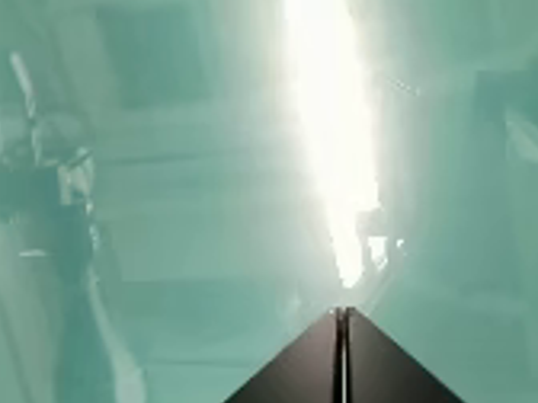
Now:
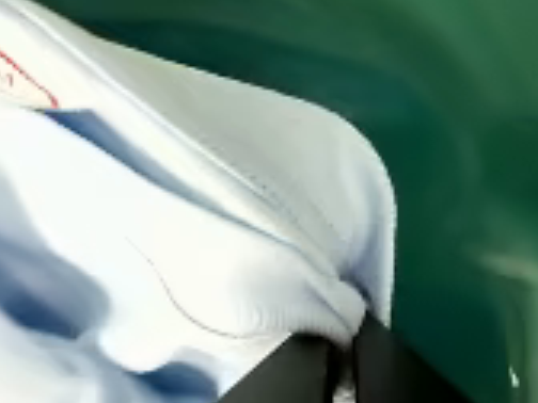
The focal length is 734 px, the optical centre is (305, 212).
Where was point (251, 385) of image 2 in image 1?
on the gripper
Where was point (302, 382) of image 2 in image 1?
on the gripper
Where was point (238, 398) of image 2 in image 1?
on the gripper
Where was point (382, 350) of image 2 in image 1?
on the gripper
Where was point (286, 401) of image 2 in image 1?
on the gripper
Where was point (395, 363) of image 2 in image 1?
on the gripper
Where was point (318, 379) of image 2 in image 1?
on the gripper
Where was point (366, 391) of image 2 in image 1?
on the gripper
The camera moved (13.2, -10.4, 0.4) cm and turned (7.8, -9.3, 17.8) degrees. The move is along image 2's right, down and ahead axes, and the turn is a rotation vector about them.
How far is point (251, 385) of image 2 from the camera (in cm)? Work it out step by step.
In image 1: it moves with the camera, so can't triangulate
Depth: about 12.2 cm
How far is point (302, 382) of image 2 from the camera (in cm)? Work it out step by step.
In image 1: it moves with the camera, so can't triangulate
Depth: about 12.4 cm
